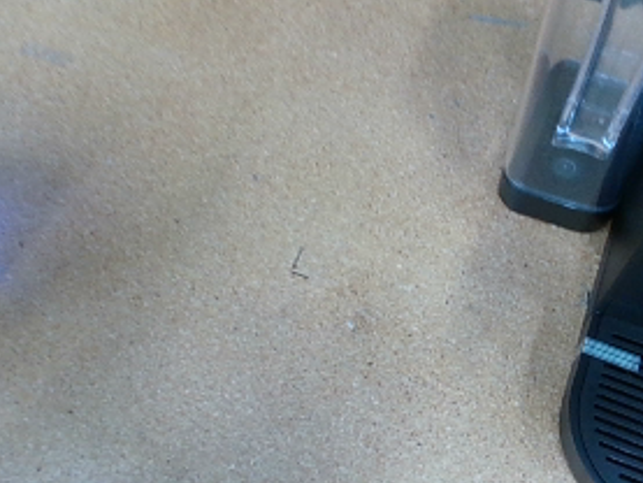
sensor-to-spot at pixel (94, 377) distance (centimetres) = 47.2
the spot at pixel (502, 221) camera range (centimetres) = 49.7
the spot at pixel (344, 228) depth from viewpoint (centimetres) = 50.5
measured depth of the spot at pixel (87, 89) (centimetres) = 58.0
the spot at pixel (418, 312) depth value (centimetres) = 47.3
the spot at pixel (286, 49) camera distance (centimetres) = 58.1
